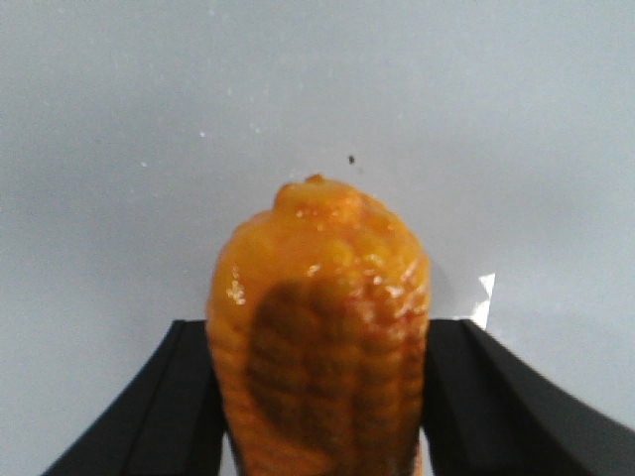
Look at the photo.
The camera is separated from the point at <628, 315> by 14 centimeters.
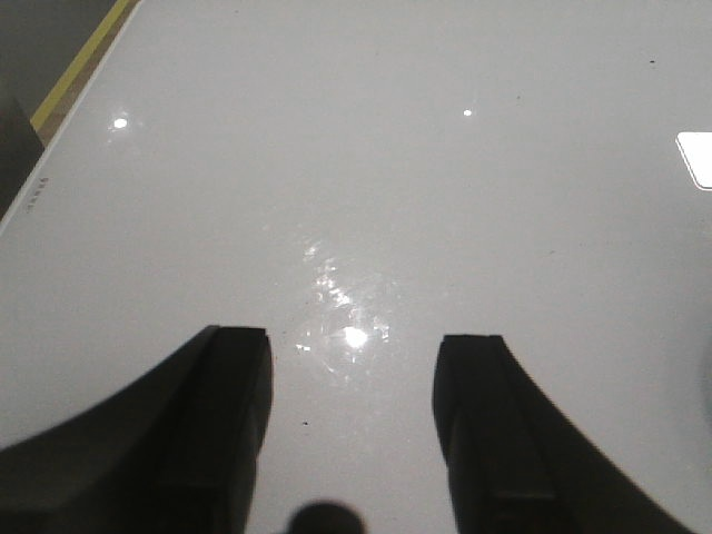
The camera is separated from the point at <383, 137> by 54 centimeters.
